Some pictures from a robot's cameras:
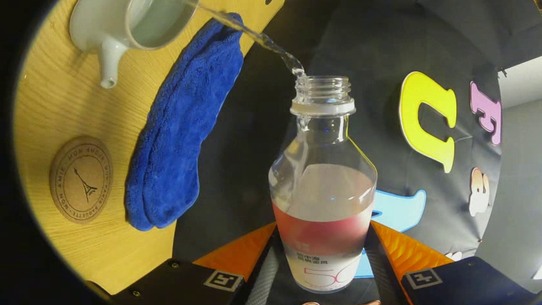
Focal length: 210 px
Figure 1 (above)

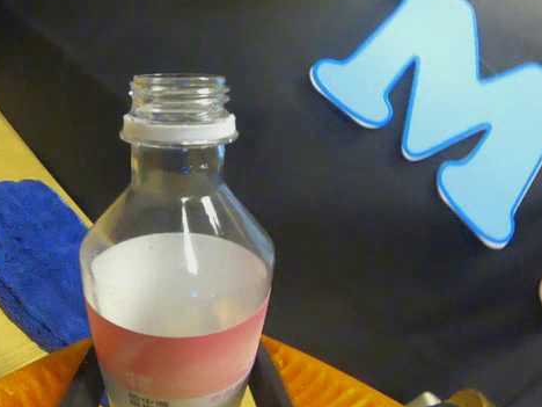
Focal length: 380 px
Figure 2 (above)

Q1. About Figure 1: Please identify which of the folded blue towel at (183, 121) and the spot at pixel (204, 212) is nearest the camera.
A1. The folded blue towel at (183, 121).

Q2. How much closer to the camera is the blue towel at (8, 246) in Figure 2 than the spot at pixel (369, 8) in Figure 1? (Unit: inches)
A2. 8 inches.

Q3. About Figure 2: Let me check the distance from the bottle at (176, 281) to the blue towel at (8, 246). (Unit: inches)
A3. 10 inches.

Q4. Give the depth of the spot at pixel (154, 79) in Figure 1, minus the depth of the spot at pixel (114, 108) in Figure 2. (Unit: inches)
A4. -11 inches.

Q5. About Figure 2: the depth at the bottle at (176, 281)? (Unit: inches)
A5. 3 inches.

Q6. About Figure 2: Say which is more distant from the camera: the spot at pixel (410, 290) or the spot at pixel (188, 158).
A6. The spot at pixel (410, 290).

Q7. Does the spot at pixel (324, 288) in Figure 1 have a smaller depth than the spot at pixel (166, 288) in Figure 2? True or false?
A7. False.

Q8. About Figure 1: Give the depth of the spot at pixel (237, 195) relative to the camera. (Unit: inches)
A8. 18 inches.

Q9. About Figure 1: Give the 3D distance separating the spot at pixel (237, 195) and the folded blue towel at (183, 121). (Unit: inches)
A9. 9 inches.

